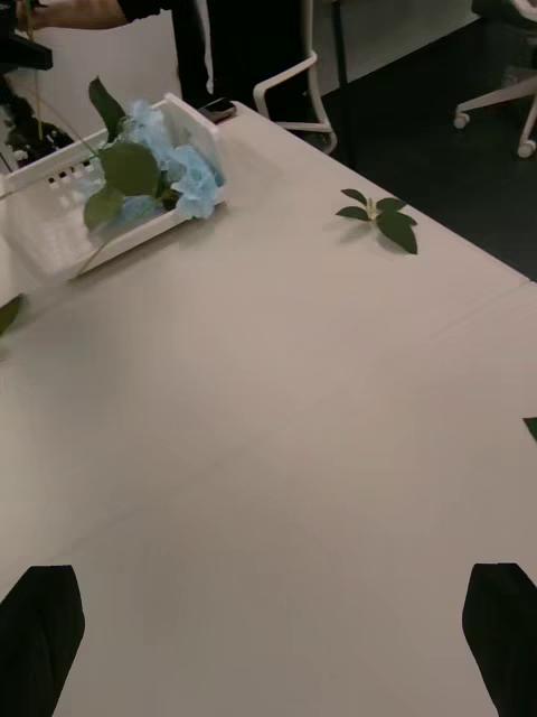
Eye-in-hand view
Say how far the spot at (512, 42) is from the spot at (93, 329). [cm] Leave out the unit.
312.1

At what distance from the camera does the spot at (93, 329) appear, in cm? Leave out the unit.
64.5

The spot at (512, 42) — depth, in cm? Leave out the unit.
253.4

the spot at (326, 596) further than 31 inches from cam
no

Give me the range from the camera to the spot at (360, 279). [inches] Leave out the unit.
22.4

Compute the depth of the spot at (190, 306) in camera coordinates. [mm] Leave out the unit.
623

